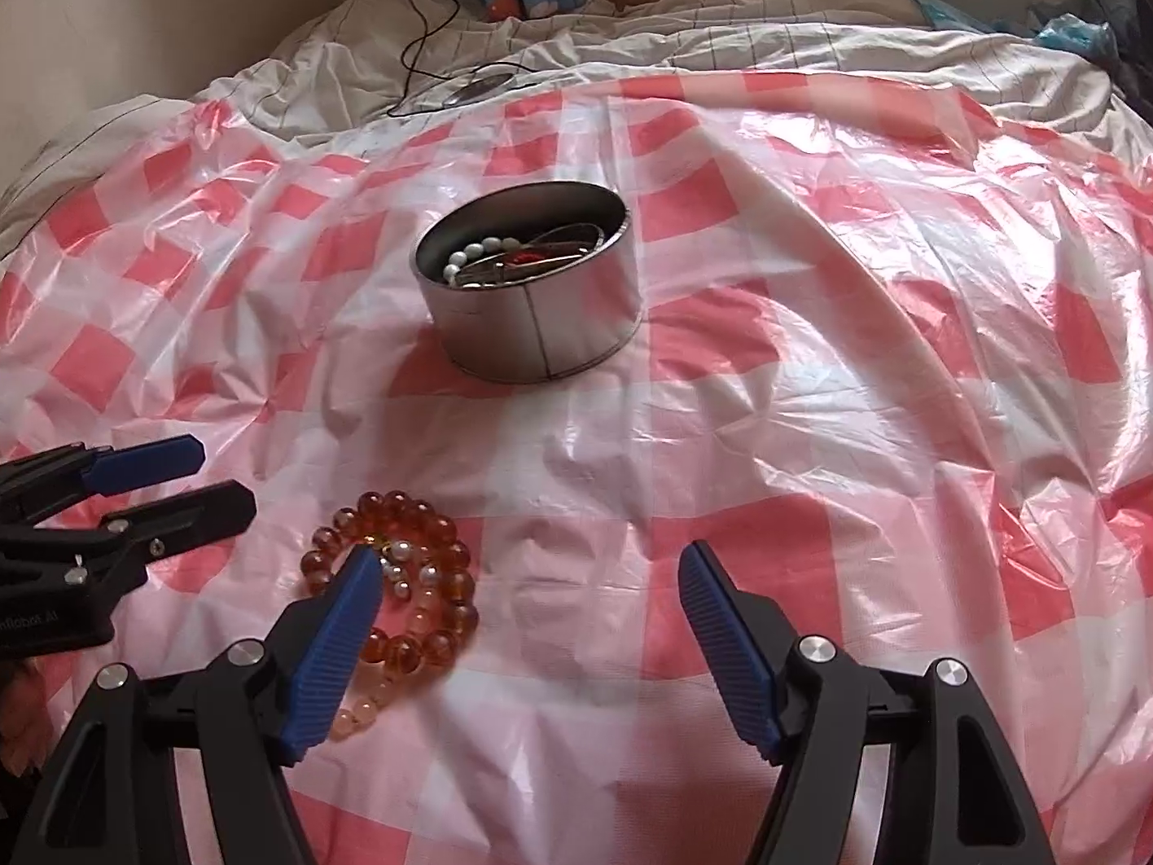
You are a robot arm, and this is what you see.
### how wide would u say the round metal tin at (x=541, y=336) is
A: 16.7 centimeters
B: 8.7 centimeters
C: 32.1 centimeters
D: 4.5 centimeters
B

